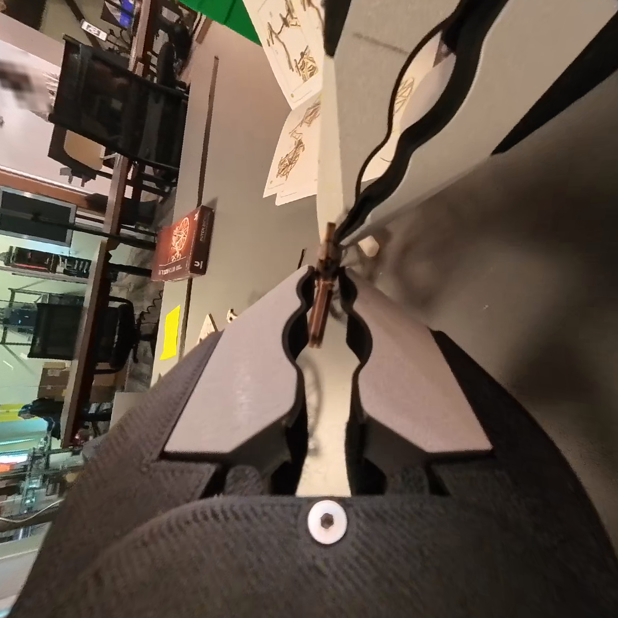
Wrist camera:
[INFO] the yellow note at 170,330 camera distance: 54.6 cm
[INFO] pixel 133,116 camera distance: 184.2 cm
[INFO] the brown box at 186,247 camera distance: 45.8 cm
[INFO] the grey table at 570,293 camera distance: 10.8 cm
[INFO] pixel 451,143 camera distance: 9.6 cm
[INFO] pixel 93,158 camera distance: 229.2 cm
